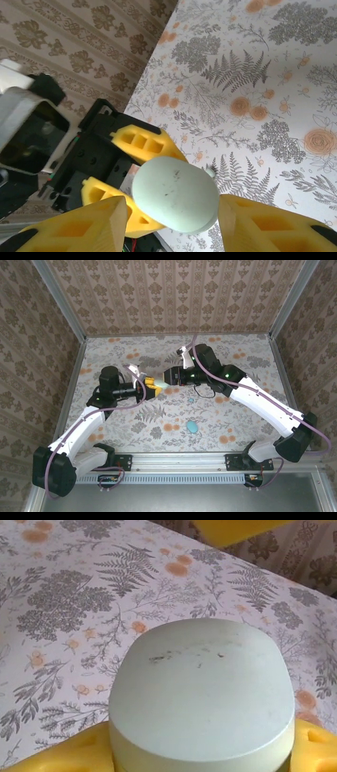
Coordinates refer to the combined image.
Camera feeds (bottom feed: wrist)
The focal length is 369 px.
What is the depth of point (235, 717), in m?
0.069
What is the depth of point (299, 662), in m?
0.538
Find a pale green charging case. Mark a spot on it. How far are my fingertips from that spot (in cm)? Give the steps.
Where the fingertips would meet: pixel (200, 743), depth ≈ 9.4 cm
Pale green charging case: pixel (200, 697), depth ≈ 7.3 cm
Forward = object depth - fingertip depth = 7.3 - 9.4 = -2.1 cm
Right of the fingertips ≈ 0.0 cm
Down from the fingertips ≈ -1.7 cm
Straight-line distance = √(forward² + right² + down²) = √((-2.1)² + 0.0² + (-1.7)²) = 2.7 cm
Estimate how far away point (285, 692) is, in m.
0.076
